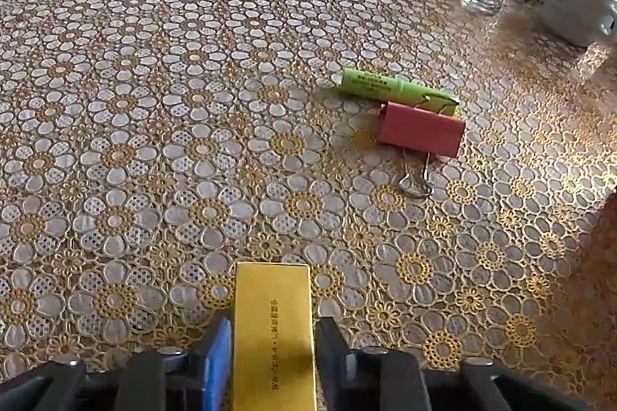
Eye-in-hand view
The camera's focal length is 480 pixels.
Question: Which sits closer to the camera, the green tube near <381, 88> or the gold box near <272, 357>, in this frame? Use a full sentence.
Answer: Of the green tube near <381, 88> and the gold box near <272, 357>, nearest the camera position is the gold box.

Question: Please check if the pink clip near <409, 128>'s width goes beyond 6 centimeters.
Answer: no

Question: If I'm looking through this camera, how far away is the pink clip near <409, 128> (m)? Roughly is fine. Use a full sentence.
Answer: From where the picture was taken, the pink clip near <409, 128> is about 0.27 meters away.

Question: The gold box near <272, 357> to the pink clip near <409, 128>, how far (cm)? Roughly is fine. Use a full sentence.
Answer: The real-world distance between the gold box near <272, 357> and the pink clip near <409, 128> is approximately 17 centimeters.

